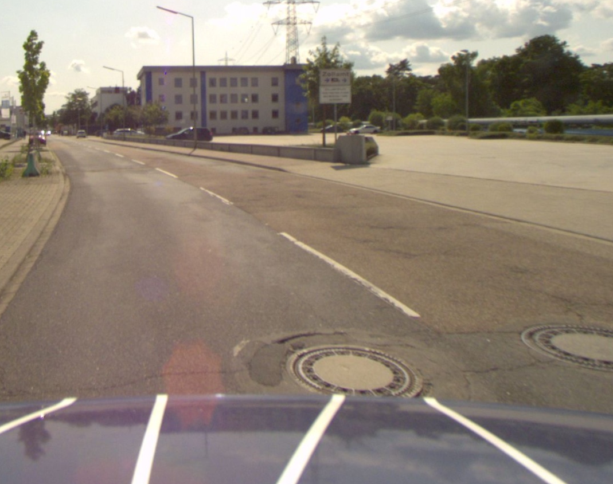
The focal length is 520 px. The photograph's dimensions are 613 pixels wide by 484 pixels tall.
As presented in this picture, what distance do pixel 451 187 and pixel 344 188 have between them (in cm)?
224

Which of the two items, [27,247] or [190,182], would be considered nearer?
[27,247]

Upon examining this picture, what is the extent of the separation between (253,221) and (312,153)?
11.5 meters

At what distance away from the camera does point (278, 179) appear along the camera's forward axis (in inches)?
587

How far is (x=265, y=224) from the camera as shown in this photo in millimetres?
8560

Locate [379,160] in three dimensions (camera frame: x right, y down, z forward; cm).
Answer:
(240, -297, 1993)

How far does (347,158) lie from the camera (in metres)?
18.5

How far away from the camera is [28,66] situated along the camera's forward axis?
72.3 feet

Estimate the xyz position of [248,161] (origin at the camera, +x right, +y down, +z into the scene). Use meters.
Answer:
(-2.28, -3.03, 20.18)

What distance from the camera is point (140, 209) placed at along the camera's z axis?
10313 mm

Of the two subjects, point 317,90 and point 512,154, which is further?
point 512,154

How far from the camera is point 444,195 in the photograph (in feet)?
38.2

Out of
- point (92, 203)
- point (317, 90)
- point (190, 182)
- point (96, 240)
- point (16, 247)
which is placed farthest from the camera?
point (317, 90)

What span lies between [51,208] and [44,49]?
1650 centimetres

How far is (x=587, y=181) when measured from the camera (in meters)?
13.4

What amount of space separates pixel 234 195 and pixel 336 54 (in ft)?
39.0

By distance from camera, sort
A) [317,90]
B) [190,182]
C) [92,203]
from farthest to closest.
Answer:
[317,90]
[190,182]
[92,203]

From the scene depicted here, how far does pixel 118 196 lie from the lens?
12042 millimetres

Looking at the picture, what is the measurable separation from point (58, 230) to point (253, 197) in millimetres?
4444

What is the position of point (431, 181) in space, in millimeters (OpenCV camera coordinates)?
(2775, -1509, 13672)

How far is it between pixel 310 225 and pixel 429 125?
61603 millimetres

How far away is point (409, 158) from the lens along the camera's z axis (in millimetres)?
20991

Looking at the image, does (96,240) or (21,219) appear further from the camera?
(21,219)
